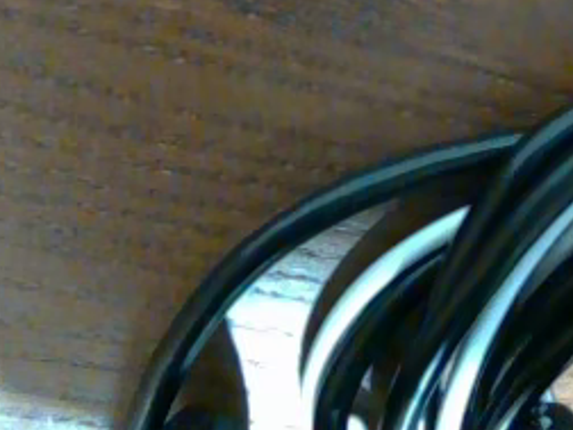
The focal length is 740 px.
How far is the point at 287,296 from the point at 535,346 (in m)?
0.03

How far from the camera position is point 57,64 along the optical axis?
3.13 inches

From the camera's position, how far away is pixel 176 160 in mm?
85

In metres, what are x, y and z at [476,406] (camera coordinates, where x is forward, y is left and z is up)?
(0.088, -0.023, -0.023)

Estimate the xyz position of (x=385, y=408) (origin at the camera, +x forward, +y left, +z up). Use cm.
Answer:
(9.2, -1.2, -2.4)

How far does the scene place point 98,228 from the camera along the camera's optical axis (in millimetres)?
87

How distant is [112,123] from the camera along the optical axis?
0.08 metres

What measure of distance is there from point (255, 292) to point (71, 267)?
0.070 feet

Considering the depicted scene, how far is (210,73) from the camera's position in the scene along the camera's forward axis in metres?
0.08

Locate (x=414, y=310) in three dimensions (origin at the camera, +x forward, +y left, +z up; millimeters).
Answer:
(92, -16, -12)

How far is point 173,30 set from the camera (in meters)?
0.08

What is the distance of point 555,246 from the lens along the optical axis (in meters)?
0.08

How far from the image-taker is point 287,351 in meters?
0.10

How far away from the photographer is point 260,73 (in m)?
0.08

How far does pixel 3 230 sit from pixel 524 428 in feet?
0.22
